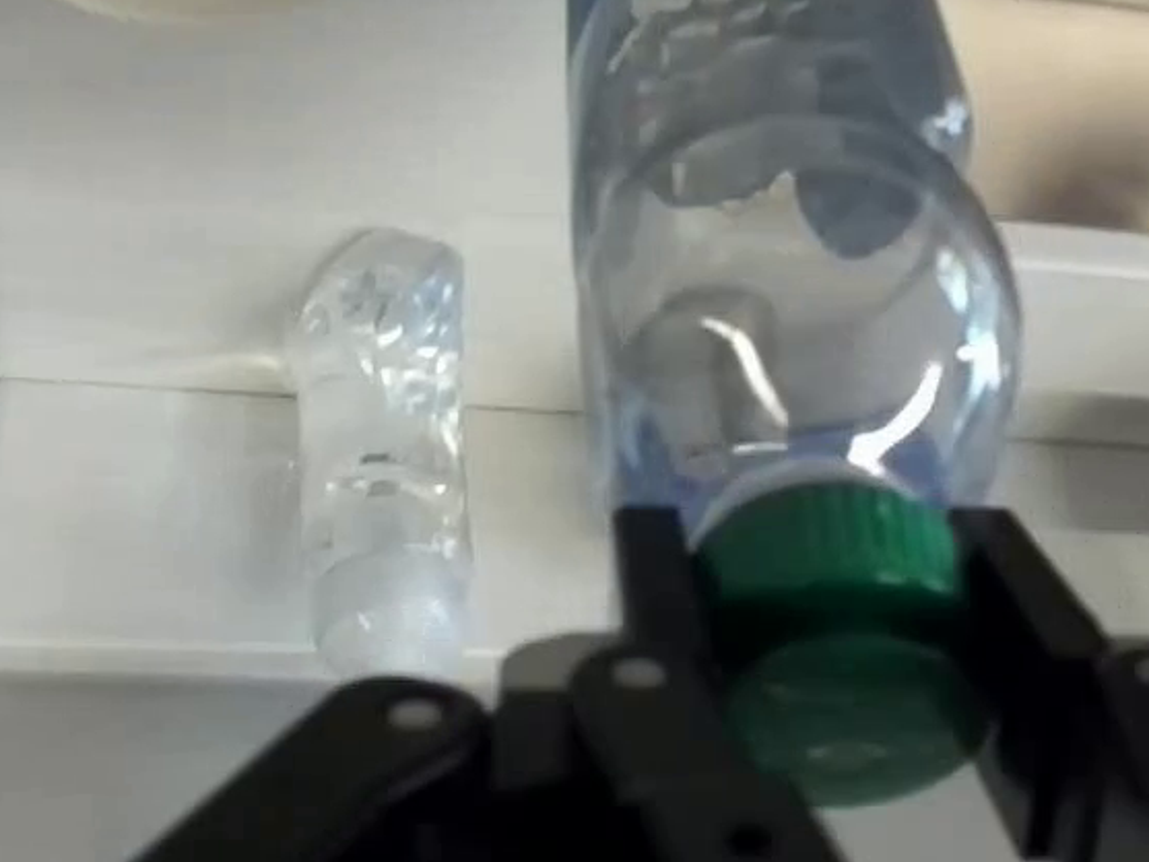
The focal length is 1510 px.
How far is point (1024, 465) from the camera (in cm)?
59.2
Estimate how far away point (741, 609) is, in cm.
15.1
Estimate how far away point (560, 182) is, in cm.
45.3
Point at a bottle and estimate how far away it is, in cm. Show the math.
Position in the image: (372, 343)
Opposite edges: (302, 455), (461, 451)
Apparent size = sqrt((461 - 302)**2 + (455 - 451)**2) = 159 px
True size ~ 4.7 cm
Distance from the camera = focal length * true size / apparent size = 1510 * 4.7 / 159 = 44.6 cm
